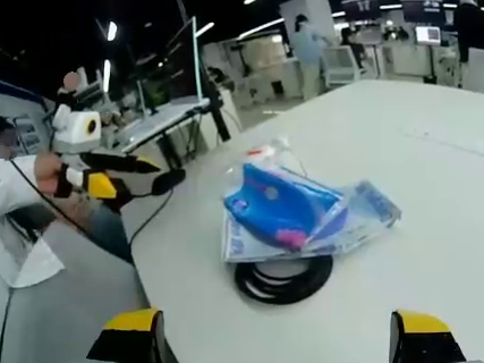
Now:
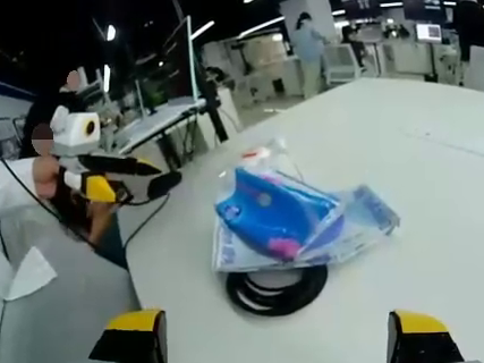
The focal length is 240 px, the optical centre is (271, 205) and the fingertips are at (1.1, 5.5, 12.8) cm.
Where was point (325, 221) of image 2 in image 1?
[331, 213]
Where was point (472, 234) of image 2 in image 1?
[469, 228]
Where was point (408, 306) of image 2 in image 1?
[410, 305]
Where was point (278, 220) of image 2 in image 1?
[285, 213]
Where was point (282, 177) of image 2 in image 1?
[288, 173]
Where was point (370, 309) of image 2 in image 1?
[373, 297]
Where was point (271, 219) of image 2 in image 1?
[278, 212]
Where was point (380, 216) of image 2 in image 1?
[381, 209]
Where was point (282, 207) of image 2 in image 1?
[289, 200]
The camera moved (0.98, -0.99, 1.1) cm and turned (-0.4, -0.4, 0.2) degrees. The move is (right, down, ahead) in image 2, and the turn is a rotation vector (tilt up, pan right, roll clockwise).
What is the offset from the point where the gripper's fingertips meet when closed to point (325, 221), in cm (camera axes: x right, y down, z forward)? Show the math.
Match in image 1: (331, 213)
Lens distortion: small
Corrected for the turn = (331, 213) rotated by (0.4, 0.4, -0.2) degrees = (333, 211)
Disparity in y = 211 - 221 = -10 px
Pixels from centre = 211 - 205 = 6 px
Depth = (focal length * move down - pixels from centre * move ahead) / disparity = (240 * (-0.99) - 6 * 1.1) / (-10) = (-237.6 - 6.6) / (-10) = -244.2 / (-10) = 24.4 cm
Right of the camera = (x - centre x) * depth / focal length = (325 - 271) * 24.4 / 240 = 5.5 cm
Down from the camera = (y - centre y) * depth / focal length = (221 - 205) * 24.4 / 240 = 1.6 cm
From the fingertips = (right, down, depth) - fingertips = (5.5, 1.6, 24.4) - (1.1, 5.5, 12.8) = (4.4, -3.9, 11.6) cm
Would closing now pinch that exact spot? no
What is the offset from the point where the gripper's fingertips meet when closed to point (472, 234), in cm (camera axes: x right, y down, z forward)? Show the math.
Match in image 1: (469, 228)
Lens distortion: too large to triangulate
Depth ~ 21.4 cm
Right of the camera ~ 24.3 cm
Down from the camera ~ 3.5 cm
From the fingertips = (right, down, depth) - fingertips = (24.3, 3.5, 21.4) - (1.1, 5.5, 12.8) = (23.2, -2.0, 8.6) cm
Would closing now pinch that exact spot? no
